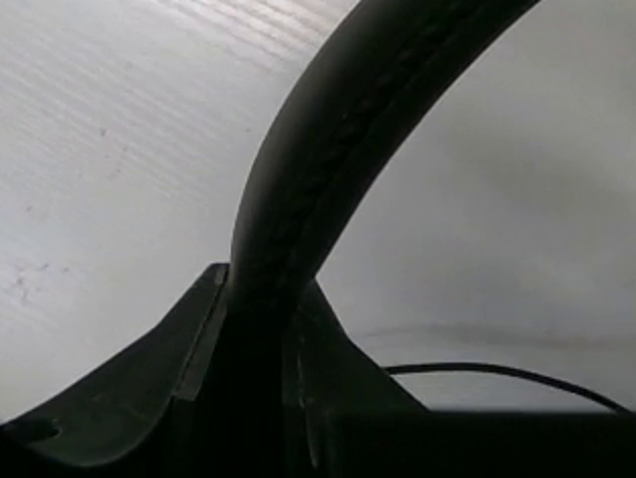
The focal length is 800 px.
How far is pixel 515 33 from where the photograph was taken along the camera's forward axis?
1.005 ft

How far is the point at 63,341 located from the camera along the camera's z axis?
13.24 inches

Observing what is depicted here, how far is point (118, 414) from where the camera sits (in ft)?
0.258

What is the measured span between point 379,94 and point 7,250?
0.879 ft

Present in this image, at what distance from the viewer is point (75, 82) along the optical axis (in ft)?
1.026

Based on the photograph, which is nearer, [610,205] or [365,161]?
[365,161]

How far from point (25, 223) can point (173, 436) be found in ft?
0.902

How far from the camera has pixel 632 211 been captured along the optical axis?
1.051 ft

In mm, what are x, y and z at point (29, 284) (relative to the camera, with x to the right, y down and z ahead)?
(-121, 19, 331)

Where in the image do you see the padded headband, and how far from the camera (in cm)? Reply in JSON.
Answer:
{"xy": [424, 9], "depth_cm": 9.8}

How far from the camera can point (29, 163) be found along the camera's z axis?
12.61 inches

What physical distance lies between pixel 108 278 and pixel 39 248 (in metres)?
0.031

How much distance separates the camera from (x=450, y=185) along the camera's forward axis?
31.9cm

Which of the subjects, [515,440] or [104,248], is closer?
[515,440]

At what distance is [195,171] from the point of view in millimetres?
320

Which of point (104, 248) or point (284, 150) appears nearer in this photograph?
point (284, 150)

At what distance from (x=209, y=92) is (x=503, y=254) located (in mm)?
135

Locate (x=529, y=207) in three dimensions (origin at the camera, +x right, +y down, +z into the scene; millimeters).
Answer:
(84, -13, 321)
